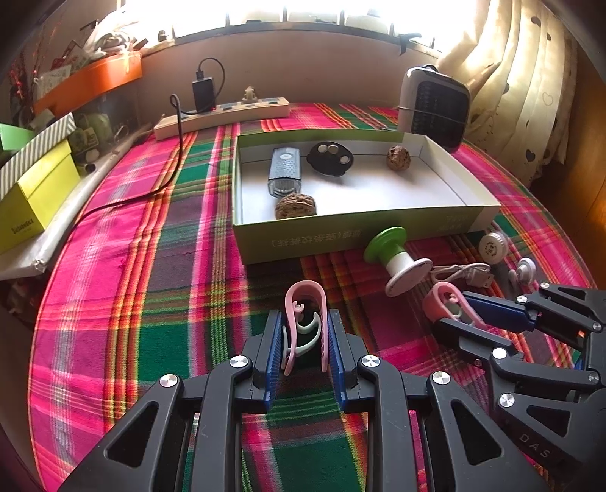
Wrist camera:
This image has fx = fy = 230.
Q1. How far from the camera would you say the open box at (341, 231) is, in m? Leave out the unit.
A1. 0.143

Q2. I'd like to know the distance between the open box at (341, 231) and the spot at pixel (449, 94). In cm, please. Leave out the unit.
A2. 30.0

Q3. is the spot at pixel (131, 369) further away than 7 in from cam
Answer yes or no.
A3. no

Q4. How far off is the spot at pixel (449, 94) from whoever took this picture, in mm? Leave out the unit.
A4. 225

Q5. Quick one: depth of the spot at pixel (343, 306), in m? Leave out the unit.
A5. 0.136

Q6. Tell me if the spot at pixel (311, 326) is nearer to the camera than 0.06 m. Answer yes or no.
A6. no

